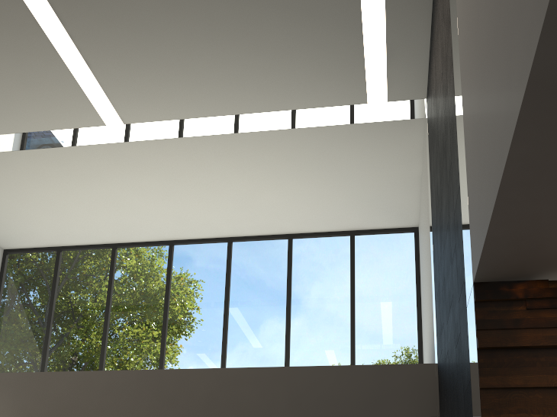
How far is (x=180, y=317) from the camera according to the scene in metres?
9.08

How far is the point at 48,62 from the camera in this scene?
6.66 metres

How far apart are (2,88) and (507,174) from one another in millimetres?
5930

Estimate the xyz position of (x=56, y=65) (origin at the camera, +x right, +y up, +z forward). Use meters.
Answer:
(-2.09, 1.29, 6.70)

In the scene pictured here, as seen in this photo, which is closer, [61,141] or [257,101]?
[257,101]

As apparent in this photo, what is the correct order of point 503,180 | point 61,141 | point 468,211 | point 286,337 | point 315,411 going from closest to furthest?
point 503,180
point 468,211
point 315,411
point 61,141
point 286,337

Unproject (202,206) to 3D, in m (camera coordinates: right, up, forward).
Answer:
(-0.99, 0.02, 8.83)

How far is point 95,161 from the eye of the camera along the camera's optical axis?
803 cm

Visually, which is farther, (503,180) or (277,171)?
(277,171)

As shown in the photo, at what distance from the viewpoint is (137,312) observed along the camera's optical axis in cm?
923

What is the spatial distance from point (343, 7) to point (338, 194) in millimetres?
2893

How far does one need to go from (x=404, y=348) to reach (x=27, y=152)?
5092 millimetres

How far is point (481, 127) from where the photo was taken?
112 inches

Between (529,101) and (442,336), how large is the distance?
324 cm

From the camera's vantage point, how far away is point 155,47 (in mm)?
6457

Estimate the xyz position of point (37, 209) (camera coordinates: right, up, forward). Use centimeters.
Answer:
(-320, -3, 904)

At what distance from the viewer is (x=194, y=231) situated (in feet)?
30.9

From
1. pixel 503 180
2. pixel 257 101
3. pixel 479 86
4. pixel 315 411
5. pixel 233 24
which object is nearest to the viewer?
pixel 503 180

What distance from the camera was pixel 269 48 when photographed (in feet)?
21.0

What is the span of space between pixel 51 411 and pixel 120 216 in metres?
3.43

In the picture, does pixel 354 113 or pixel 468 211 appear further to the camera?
pixel 354 113

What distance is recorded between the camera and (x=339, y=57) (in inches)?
255

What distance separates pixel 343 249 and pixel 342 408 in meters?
3.63
